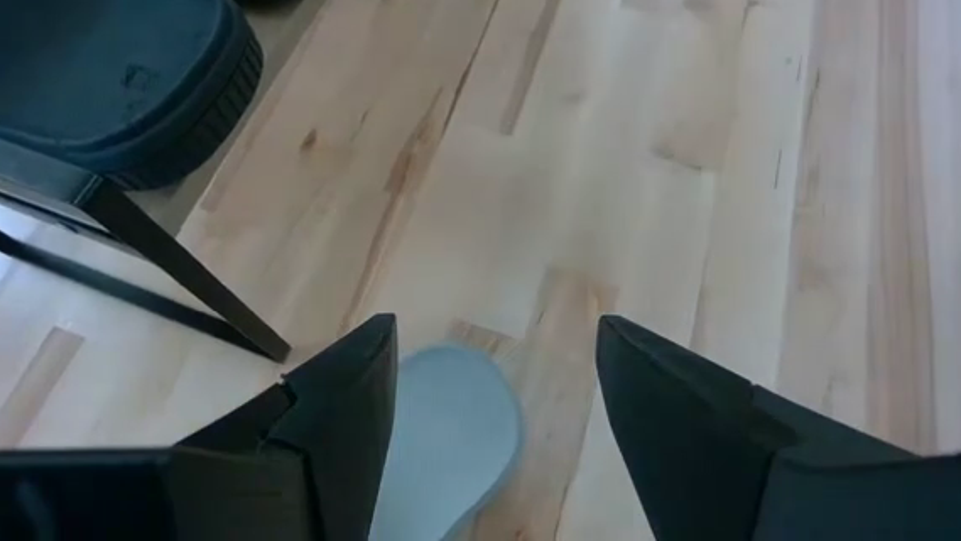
The approach depth from the fingertips to the light grey slide located at (445, 438) is about 116 millimetres.
To line the gripper up with the light grey slide located at (445, 438), it needs to move 12 millimetres left.
In tool coordinates, the vertical delta from the gripper's pointing axis to the light grey slide located at (445, 438) is 121 millimetres down.
